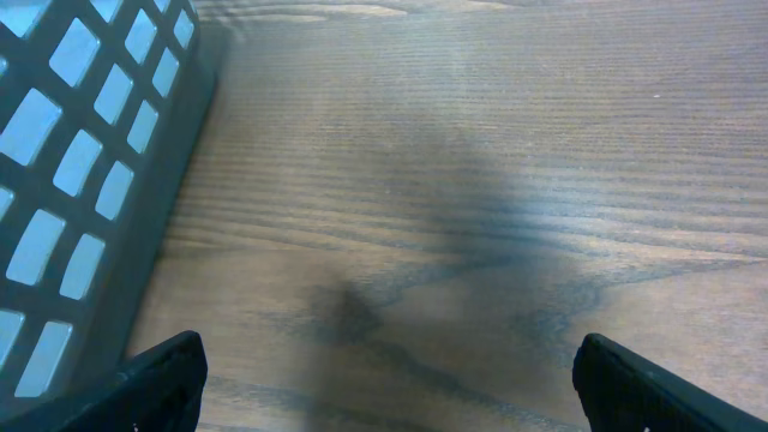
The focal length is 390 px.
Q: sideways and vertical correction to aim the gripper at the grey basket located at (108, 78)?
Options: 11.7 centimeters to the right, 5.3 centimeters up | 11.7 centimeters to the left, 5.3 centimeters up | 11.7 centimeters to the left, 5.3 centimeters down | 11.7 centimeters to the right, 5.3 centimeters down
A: 11.7 centimeters to the left, 5.3 centimeters up
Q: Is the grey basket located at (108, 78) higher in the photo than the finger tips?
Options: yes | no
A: yes
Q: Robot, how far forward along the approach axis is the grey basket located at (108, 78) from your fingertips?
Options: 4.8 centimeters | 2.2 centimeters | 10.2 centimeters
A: 10.2 centimeters
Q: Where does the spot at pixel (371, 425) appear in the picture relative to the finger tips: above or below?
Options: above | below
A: below
